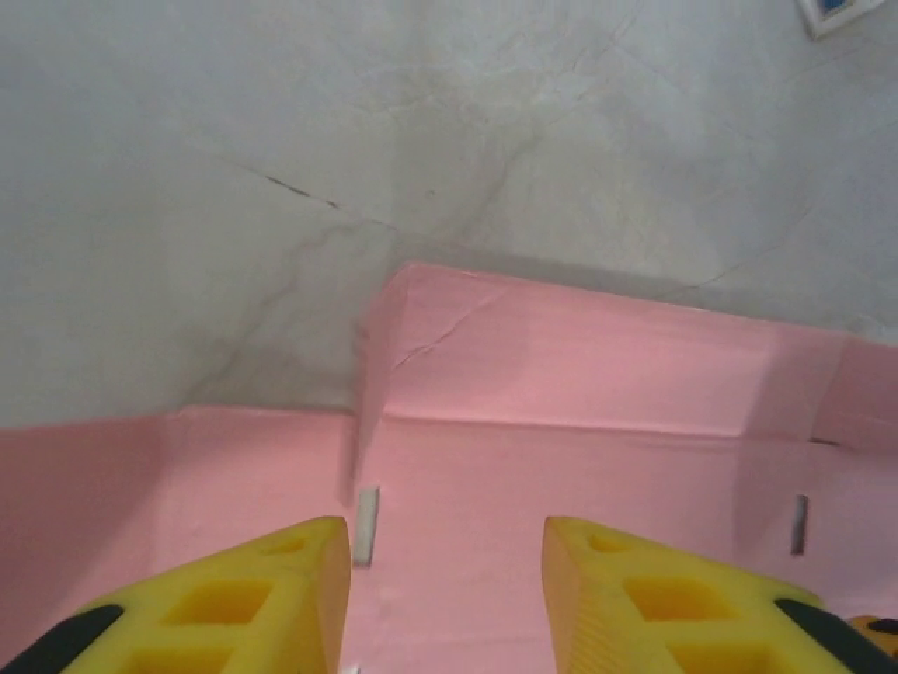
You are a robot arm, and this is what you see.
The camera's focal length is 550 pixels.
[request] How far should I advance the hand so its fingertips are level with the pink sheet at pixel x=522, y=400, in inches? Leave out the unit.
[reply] 2.4
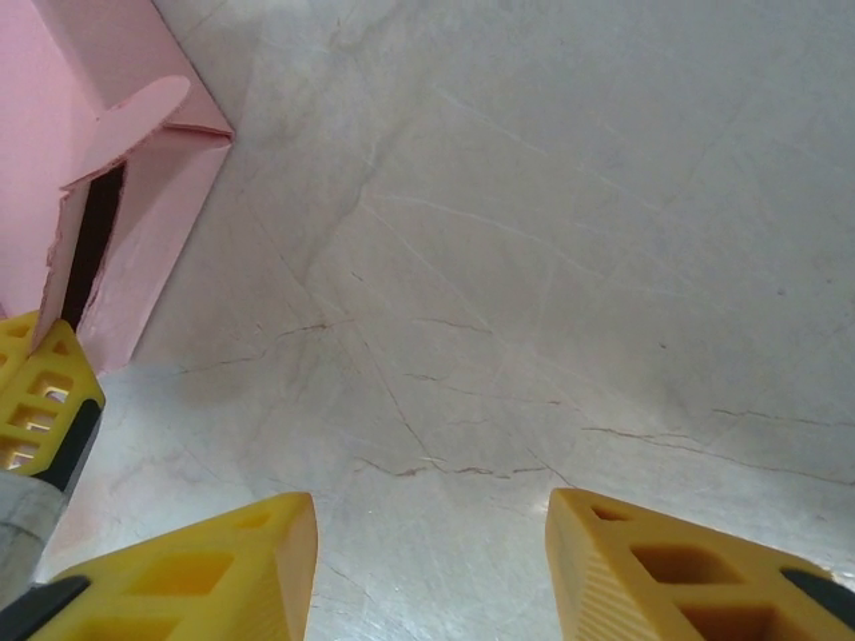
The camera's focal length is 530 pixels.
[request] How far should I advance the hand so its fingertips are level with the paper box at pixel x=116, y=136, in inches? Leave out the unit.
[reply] 3.5
